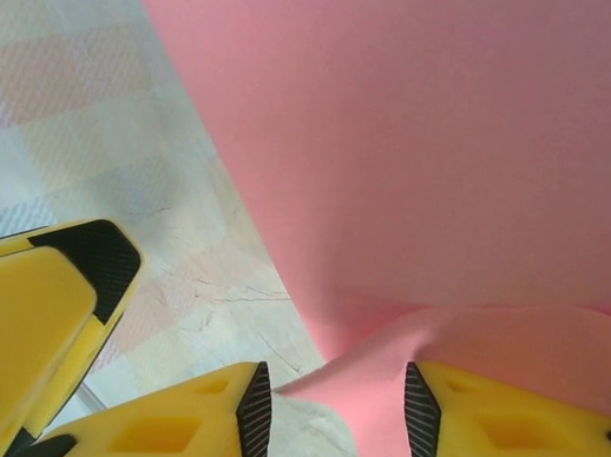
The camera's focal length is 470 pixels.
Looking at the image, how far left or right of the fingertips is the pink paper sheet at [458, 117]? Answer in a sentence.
The left/right gap between the gripper fingers and the pink paper sheet at [458, 117] measures 16 millimeters right.
